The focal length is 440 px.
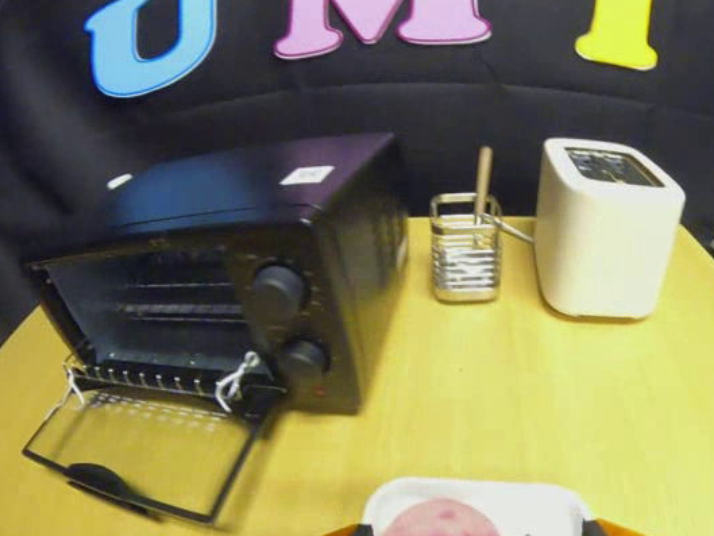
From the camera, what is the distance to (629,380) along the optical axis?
321 millimetres

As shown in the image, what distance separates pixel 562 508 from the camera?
227 mm

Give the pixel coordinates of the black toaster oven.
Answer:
[223, 272]

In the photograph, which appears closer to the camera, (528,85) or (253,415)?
(253,415)

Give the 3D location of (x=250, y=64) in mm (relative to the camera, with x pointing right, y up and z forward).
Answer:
(-222, 431, 718)

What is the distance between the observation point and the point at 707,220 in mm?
756

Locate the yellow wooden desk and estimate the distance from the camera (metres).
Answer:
(554, 413), 0.309 metres

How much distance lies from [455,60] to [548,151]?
0.351 m

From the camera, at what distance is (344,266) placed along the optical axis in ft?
0.990

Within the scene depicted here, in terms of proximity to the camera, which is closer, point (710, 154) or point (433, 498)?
point (433, 498)

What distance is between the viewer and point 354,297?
1.056 ft

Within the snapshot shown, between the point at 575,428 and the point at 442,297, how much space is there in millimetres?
224

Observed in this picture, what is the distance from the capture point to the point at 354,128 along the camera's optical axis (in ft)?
2.514

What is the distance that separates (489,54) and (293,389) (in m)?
0.675

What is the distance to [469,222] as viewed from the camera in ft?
1.641

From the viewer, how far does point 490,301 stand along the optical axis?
461 millimetres

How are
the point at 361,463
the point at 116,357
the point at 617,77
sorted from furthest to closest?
1. the point at 617,77
2. the point at 116,357
3. the point at 361,463

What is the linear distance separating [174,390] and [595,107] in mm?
809

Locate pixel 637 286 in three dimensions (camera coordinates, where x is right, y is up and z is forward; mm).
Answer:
(269, -12, 368)
